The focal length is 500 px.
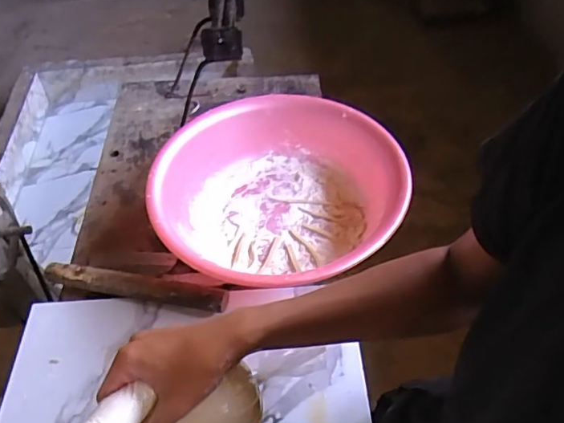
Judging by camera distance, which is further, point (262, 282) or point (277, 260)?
point (277, 260)

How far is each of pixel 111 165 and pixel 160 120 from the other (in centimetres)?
17.0

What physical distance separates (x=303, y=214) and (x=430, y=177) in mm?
1440

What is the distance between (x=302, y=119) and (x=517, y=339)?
28.09 inches

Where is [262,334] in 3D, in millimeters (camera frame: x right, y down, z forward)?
(-16, 102, 420)

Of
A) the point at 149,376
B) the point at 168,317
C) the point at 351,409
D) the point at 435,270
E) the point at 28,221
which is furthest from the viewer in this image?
the point at 28,221

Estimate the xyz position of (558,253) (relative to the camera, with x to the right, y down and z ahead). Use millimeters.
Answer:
(155, 23, 284)

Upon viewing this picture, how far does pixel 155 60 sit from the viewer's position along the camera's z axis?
252.6 cm

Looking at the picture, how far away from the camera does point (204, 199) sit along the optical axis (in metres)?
0.943

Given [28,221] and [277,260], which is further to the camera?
[28,221]

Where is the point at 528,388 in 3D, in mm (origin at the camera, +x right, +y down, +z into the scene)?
(140, 101, 290)

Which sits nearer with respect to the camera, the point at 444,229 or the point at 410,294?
the point at 410,294

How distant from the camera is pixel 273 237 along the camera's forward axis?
34.34 inches

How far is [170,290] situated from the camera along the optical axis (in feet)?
2.489

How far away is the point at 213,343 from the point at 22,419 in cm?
43.9

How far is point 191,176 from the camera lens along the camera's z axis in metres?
0.913

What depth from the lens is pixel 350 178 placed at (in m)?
0.943

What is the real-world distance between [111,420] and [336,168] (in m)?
0.671

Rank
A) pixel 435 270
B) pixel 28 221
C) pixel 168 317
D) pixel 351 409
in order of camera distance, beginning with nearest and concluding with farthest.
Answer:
pixel 435 270 < pixel 351 409 < pixel 168 317 < pixel 28 221

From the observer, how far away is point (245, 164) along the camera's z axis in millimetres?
989

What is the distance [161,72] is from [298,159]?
1870mm

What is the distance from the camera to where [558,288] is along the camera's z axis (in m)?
0.279

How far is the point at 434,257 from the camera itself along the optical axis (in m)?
0.469
